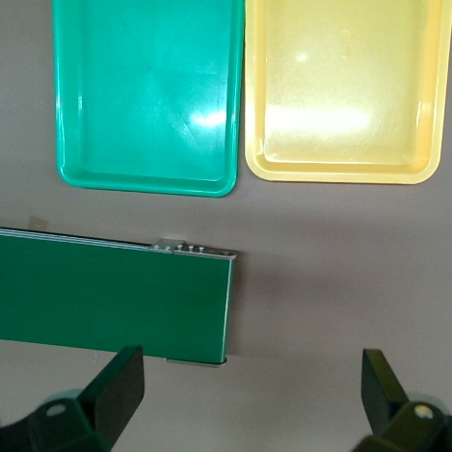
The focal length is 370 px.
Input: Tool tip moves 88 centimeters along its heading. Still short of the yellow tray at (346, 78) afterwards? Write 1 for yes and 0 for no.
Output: 0
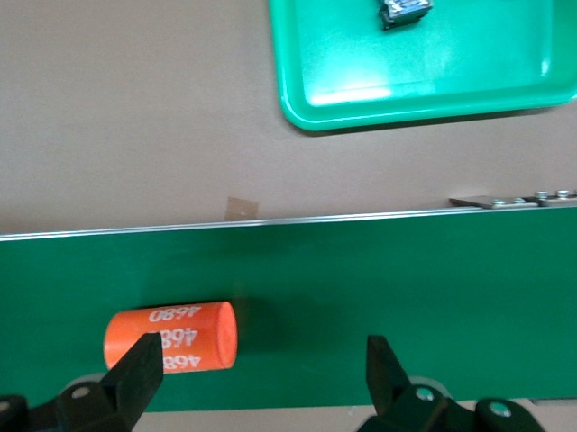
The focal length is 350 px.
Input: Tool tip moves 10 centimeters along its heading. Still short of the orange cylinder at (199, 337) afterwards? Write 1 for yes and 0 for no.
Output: 0
